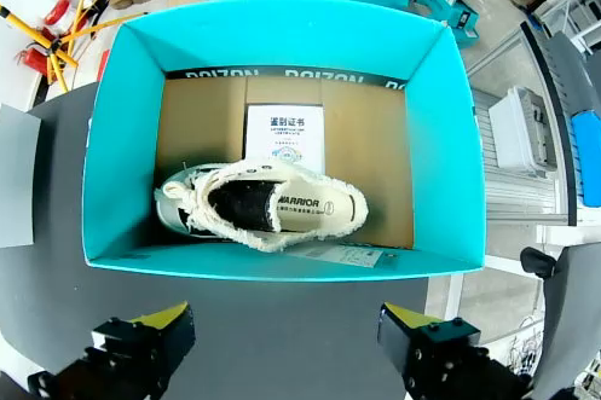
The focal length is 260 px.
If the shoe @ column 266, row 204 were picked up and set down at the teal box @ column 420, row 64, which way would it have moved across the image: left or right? right
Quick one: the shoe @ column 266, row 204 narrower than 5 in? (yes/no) yes
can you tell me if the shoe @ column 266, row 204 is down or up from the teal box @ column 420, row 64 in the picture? down
